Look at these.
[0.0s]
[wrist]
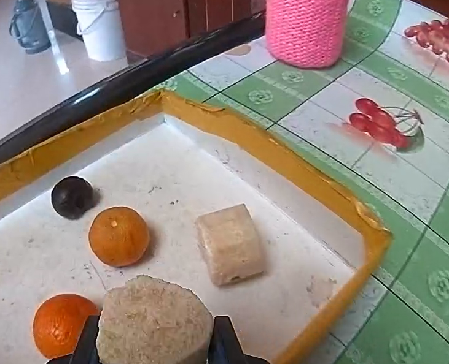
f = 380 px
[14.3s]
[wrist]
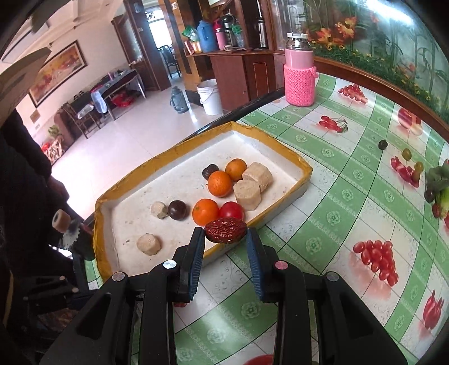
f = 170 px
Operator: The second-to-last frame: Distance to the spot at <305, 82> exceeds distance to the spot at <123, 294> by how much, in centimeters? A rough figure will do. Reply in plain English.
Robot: The spot at <305, 82> sits 23 centimetres further back.
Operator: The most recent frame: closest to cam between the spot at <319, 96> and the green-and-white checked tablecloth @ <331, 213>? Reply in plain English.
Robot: The green-and-white checked tablecloth @ <331, 213> is in front.
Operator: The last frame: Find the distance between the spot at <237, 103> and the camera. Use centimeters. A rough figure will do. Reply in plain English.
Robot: Approximately 152 centimetres.
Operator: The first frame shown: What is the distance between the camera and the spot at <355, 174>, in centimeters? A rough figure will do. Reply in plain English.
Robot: Depth: 25 centimetres.
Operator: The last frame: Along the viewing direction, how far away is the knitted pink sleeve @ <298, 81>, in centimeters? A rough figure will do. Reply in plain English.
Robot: Its depth is about 30 centimetres.
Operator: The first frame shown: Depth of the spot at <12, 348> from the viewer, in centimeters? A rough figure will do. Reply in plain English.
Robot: 16 centimetres.
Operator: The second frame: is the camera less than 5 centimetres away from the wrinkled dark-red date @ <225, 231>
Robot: no
